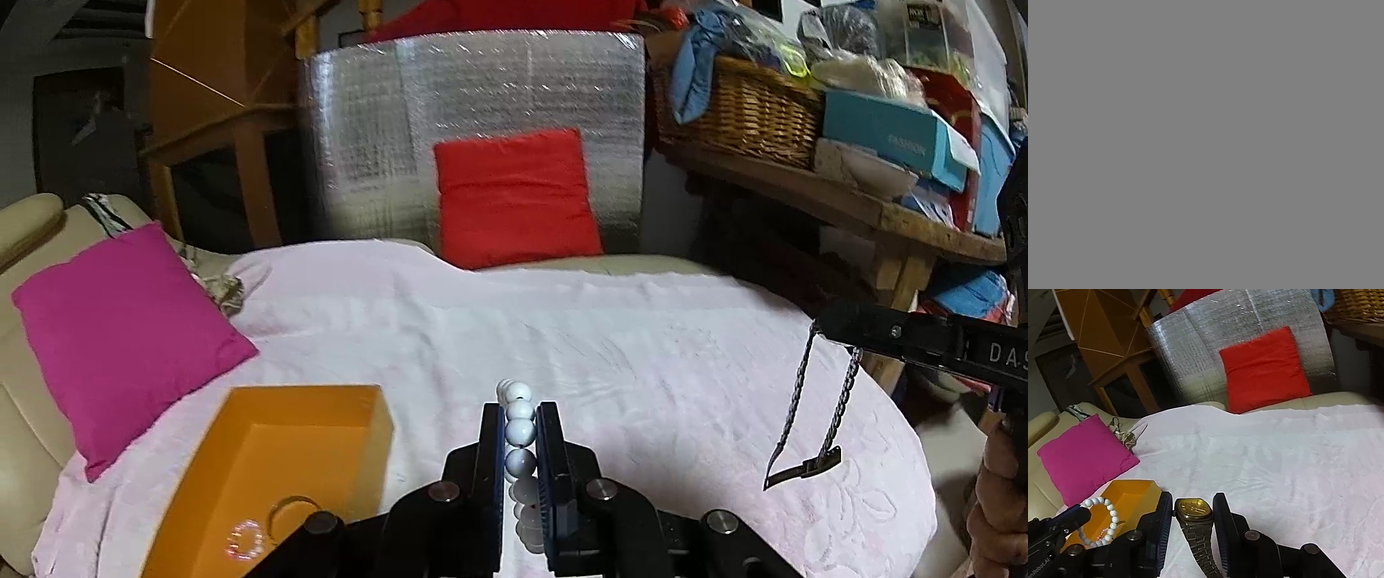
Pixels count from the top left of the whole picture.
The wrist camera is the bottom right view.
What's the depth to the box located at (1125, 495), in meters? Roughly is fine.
0.58
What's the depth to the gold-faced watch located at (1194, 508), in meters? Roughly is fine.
0.11
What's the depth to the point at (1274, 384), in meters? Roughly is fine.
0.85
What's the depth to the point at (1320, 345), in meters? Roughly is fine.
0.84
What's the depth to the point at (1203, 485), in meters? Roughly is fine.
0.49
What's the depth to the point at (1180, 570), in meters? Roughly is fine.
0.29
